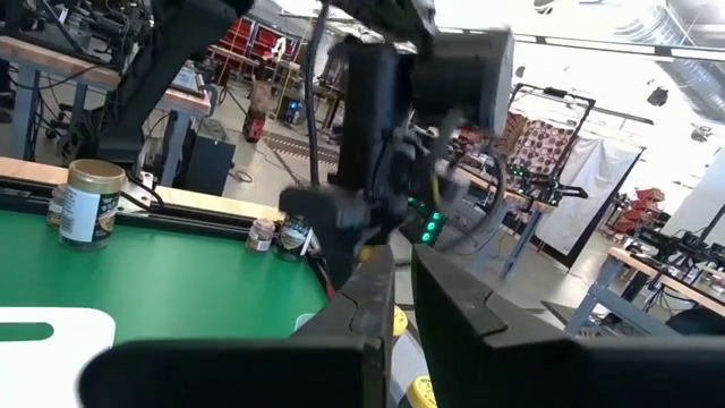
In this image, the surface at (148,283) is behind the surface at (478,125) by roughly 0.21 meters.
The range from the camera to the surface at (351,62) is 0.30 meters.
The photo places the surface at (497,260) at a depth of 3.66 meters.
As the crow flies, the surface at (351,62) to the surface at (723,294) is 2.98 meters.
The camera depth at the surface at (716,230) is 2.73 meters.
